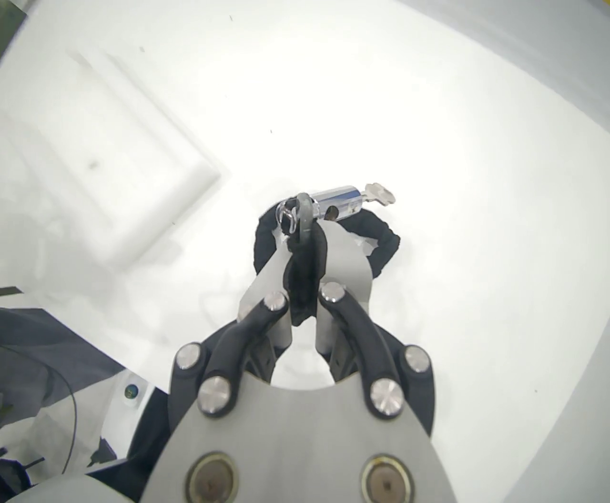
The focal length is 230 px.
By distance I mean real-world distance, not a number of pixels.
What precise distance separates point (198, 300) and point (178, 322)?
3.8cm

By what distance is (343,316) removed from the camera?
75 mm

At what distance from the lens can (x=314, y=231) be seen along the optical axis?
11.0 cm

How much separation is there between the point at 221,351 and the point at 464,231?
12.03 inches

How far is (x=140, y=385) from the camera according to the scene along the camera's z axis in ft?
2.352

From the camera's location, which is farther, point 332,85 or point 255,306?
point 332,85

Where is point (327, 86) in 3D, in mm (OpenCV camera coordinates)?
(30, -198, 282)

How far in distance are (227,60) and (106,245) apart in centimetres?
27.3

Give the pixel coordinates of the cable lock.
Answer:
(335, 198)

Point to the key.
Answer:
(380, 192)

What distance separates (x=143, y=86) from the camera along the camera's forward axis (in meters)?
0.286

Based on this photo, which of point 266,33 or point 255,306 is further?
point 266,33

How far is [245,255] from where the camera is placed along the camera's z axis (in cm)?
27.8

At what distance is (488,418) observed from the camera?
0.871ft

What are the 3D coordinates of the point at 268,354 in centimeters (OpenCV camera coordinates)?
(-1.3, 4.1, 8.4)

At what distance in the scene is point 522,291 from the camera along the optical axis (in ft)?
0.884

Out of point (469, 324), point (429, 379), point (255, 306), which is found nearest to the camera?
point (429, 379)

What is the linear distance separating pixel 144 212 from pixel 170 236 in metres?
0.042

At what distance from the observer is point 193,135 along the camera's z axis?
11.12 inches
